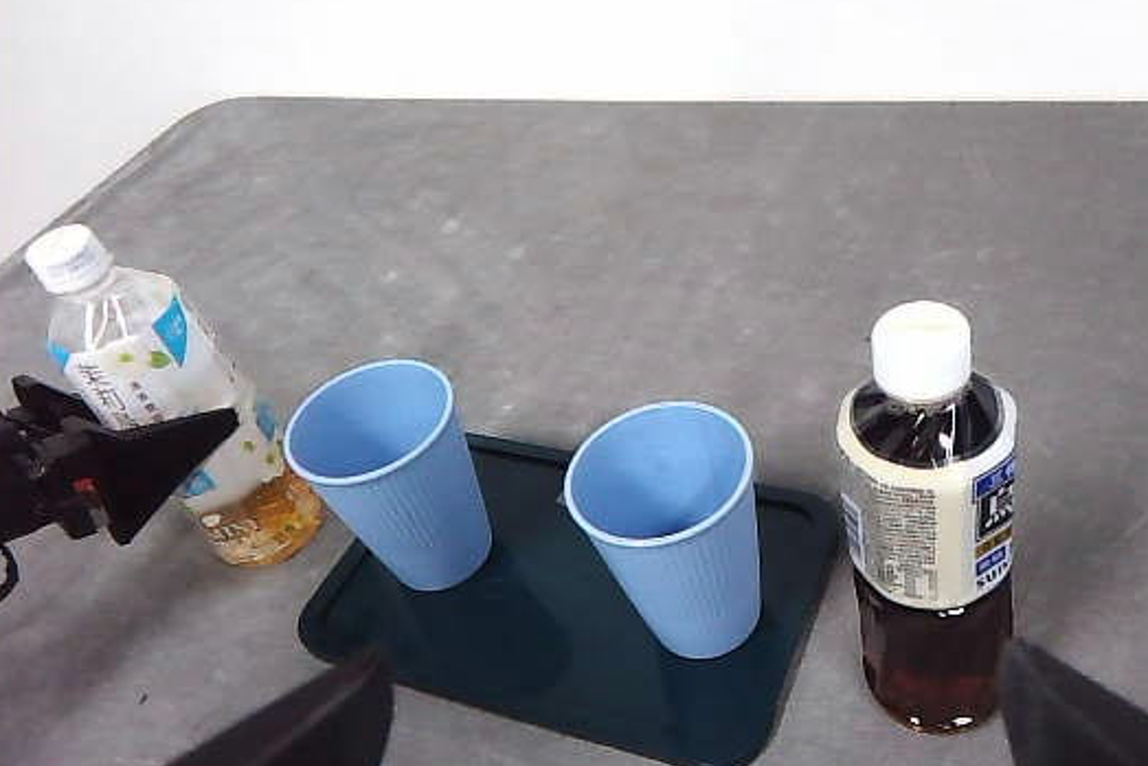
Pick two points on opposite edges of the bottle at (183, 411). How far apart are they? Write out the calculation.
Actual span ≈ 20.6 cm
Endpoints: (47, 234), (293, 554)
Apparent span = √((293 − 47)² + (554 − 234)²) = 404 px
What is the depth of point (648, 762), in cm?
44.6
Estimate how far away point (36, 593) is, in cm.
58.1
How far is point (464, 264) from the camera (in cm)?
73.6
